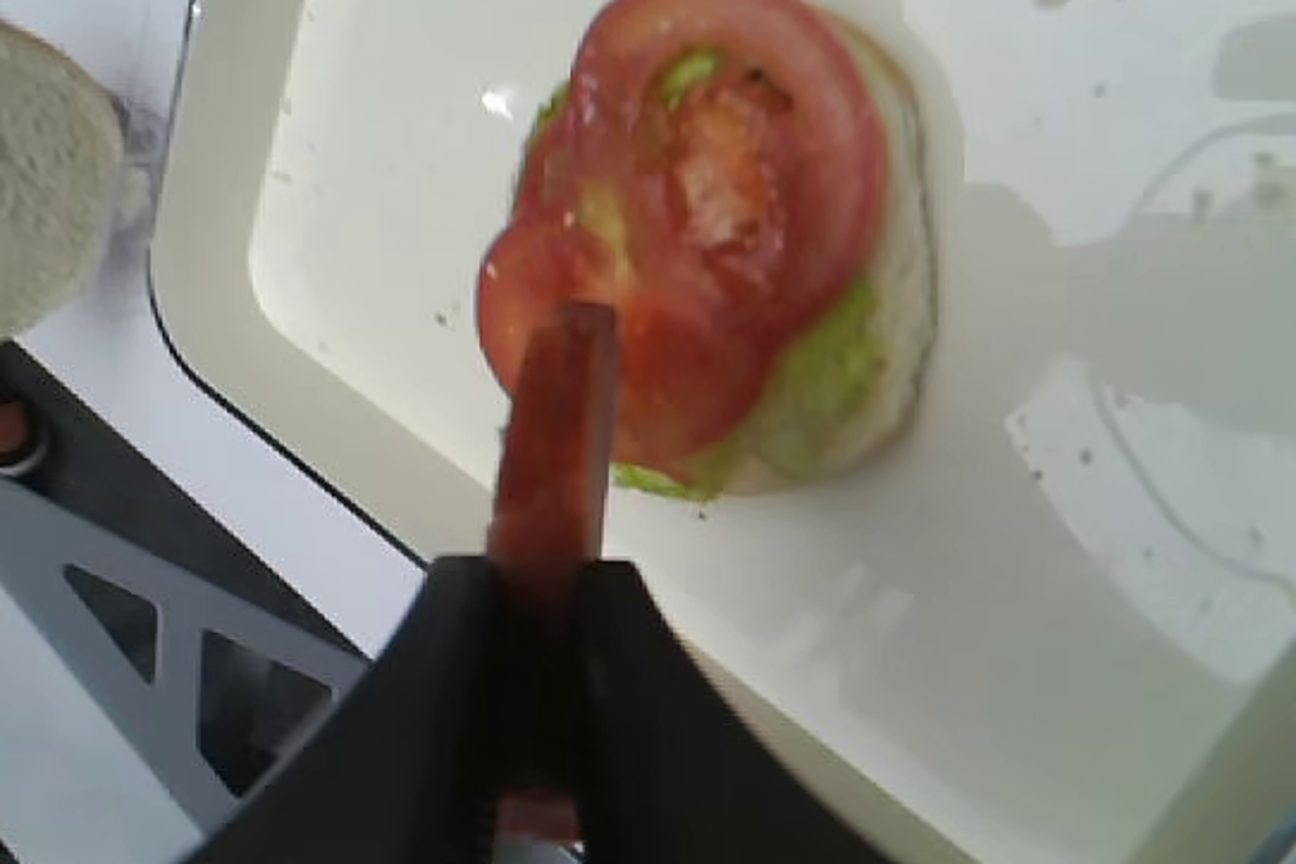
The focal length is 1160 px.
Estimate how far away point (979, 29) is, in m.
0.190
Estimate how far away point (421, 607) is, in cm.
10.4
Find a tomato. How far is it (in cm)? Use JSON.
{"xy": [705, 184], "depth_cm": 19.7}
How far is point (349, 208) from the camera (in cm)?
27.8
